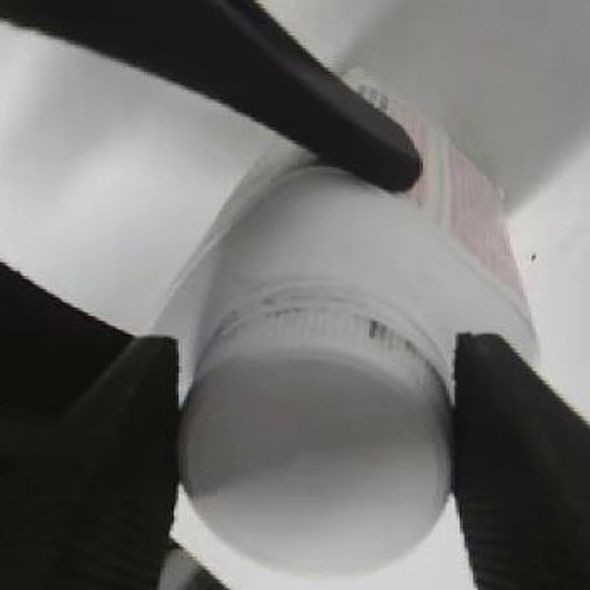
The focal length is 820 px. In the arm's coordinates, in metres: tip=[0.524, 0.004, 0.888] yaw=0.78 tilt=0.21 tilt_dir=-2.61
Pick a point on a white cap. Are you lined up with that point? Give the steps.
White cap: pixel (316, 455)
Where the gripper would land: (320, 397)
Gap right in the picture ~ 0.002 m
Gap up in the picture ~ 0.001 m
Picture right, in the arm's axes = (cos(yaw), sin(yaw)) = (cos(0.78), sin(0.78)) = (0.711, 0.703)
Picture up, in the arm's axes = (-sin(yaw), cos(yaw)) = (-0.703, 0.711)
Move = gap right * picture right + gap up * picture up = 0.002 * (0.711, 0.703) + 0.001 * (-0.703, 0.711) = (0.001, 0.002) m
New position = tip + move = (0.524, 0.004) + (0.001, 0.002) = (0.525, 0.006) m
Length of the move = sqrt(0.001**2 + 0.002**2) = 0.002 m
Lined up (within 0.02 m)? 0.002 < 0.02, so yes
